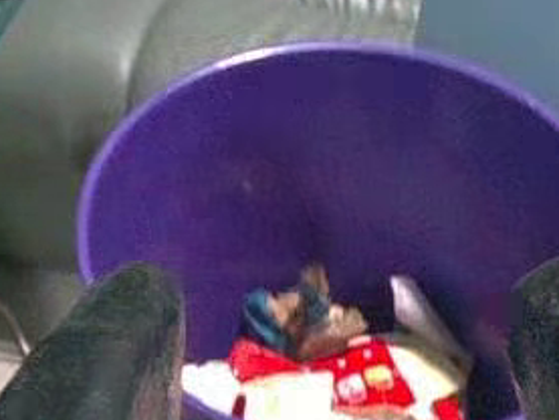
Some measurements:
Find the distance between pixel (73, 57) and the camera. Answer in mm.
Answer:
About 782mm from the camera.
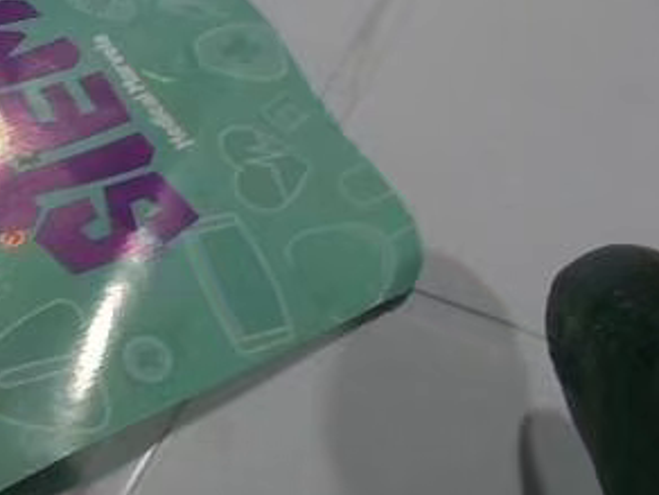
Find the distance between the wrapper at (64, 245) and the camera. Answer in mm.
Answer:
About 106mm from the camera.
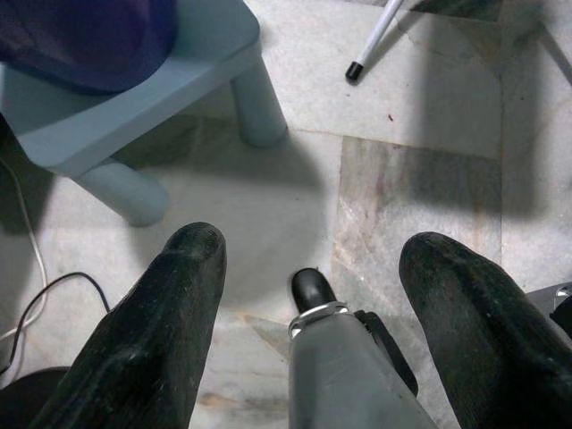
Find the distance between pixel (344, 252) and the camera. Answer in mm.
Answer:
About 662mm from the camera.
